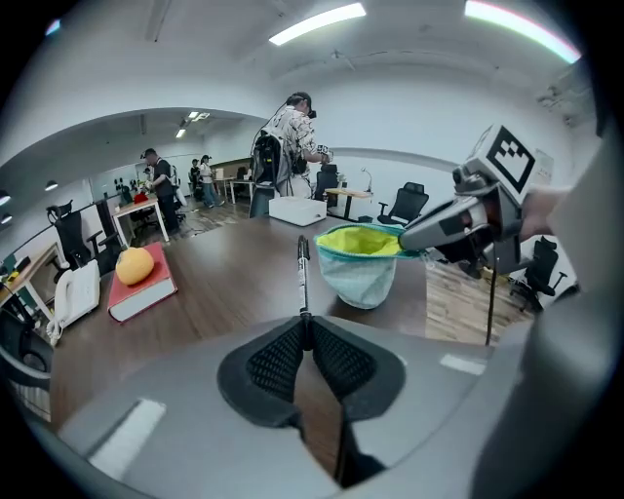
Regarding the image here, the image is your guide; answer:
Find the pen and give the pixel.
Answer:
[303, 278]

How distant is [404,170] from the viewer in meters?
2.04

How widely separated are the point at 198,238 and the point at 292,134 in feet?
2.94

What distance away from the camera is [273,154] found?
3.024ft

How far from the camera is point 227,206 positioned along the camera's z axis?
13.347 ft

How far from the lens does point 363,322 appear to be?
0.25 m

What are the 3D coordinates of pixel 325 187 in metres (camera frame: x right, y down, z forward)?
(0.351, -1.182, 2.823)

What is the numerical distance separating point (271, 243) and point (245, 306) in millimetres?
282

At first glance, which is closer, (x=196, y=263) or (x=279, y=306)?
(x=279, y=306)

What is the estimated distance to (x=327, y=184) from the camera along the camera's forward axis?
278.7 cm

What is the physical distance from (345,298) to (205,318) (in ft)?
0.91

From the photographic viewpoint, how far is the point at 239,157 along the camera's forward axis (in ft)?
13.10

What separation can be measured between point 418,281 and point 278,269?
1.283 feet

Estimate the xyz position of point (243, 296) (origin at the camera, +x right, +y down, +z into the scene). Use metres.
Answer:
(-0.140, 0.110, 0.295)

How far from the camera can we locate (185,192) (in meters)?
4.68

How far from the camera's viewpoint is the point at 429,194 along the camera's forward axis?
1.94m

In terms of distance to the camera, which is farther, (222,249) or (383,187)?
(383,187)

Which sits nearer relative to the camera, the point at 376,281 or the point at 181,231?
the point at 376,281
